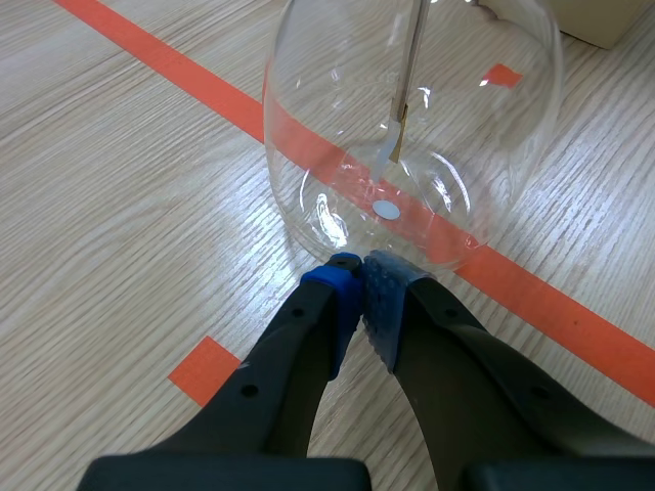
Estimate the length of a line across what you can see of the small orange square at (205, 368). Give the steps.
Physical size ≈ 1.9 cm
Edge pixels: (185, 392), (223, 348)
Size in the image = sqrt((223 - 185)^2 + (392 - 348)^2) = 58 px
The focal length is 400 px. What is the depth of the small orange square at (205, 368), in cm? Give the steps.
Distance = focal length * physical size / size in the image = 400 * 1.9 / 58 = 13.1 cm
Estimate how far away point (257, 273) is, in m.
0.161
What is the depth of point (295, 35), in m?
0.240
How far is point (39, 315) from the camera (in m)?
0.154
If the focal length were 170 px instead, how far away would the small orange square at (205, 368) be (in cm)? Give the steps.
Distance = focal length * physical size / size in the image = 170 * 1.9 / 58 = 5.6 cm
